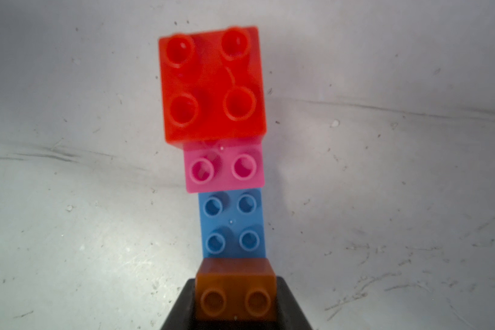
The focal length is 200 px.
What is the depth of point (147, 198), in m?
0.122
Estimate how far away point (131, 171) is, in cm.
12.2
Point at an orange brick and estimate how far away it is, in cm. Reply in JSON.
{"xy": [235, 284], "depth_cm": 7.6}
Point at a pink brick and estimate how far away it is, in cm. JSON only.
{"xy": [223, 164], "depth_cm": 7.8}
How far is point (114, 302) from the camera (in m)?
0.122
